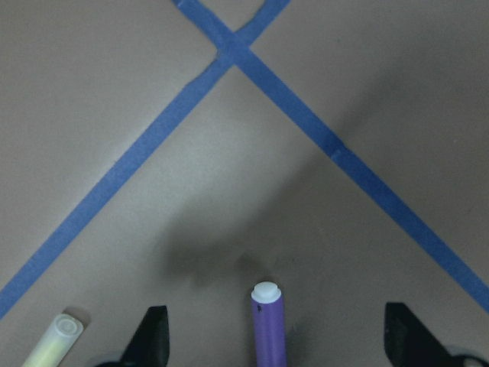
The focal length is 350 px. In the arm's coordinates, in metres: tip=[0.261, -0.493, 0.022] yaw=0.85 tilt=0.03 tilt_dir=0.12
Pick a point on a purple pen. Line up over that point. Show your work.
Purple pen: at (268, 324)
Going straight down, the gripper lands at: (271, 296)
Gap right in the picture: about -0.002 m
Gap up in the picture: about -0.015 m
Picture right, in the arm's axes = (cos(yaw), sin(yaw)) = (cos(0.85), sin(0.85)) = (0.660, 0.751)
Picture up, in the arm's axes = (-sin(yaw), cos(yaw)) = (-0.751, 0.660)
Move = gap right * picture right + gap up * picture up = -0.002 * (0.660, 0.751) + (-0.015) * (-0.751, 0.660) = (0.010, -0.011) m
New position = tip + move = (0.261, -0.493) + (0.010, -0.011) = (0.271, -0.504) m
Length of the move = sqrt(0.010^2 + (-0.011)^2) = 0.015 m
Lined up before the move (within 0.02 m)? 0.015 < 0.02, so yes
